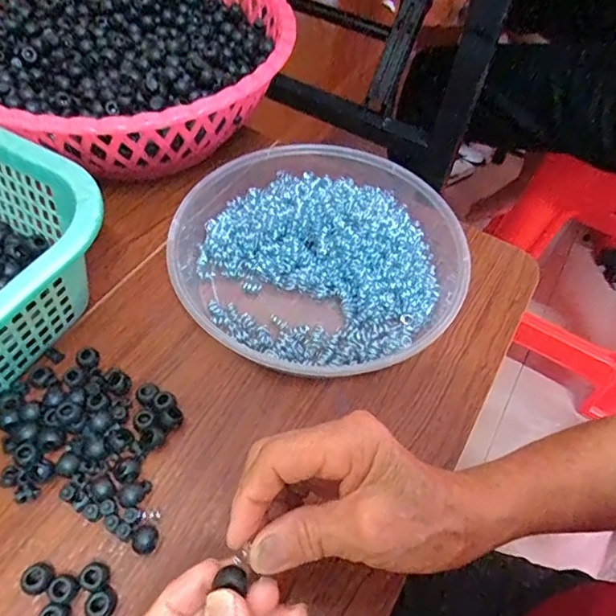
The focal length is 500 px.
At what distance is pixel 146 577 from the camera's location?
293 millimetres

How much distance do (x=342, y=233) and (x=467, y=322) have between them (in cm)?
12.3

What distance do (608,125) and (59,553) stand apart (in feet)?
2.247

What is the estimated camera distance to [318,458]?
220 mm

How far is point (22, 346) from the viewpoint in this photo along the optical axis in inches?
12.85

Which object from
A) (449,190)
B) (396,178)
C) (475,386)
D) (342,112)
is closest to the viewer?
(475,386)

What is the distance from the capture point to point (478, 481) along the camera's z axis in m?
0.249

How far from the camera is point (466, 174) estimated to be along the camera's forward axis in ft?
4.816

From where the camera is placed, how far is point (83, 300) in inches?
14.48

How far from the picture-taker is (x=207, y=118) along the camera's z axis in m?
0.399

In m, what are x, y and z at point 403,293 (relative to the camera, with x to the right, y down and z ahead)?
(0.073, -0.011, 0.387)

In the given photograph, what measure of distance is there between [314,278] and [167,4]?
0.336 metres

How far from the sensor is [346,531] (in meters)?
0.213

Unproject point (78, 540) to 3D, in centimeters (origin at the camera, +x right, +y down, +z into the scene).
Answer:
(-13.6, 13.8, 29.8)

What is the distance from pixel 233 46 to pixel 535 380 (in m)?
0.829

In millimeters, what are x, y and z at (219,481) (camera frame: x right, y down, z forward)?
(-57, 112, 324)

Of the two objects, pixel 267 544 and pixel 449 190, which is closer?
pixel 267 544

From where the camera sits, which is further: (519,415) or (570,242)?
(570,242)

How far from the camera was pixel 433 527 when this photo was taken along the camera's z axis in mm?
217

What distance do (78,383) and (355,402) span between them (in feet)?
0.628

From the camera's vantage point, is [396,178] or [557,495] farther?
[396,178]

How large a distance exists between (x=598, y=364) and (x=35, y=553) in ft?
3.013

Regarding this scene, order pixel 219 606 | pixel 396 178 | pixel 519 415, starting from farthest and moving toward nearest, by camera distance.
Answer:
pixel 519 415
pixel 396 178
pixel 219 606
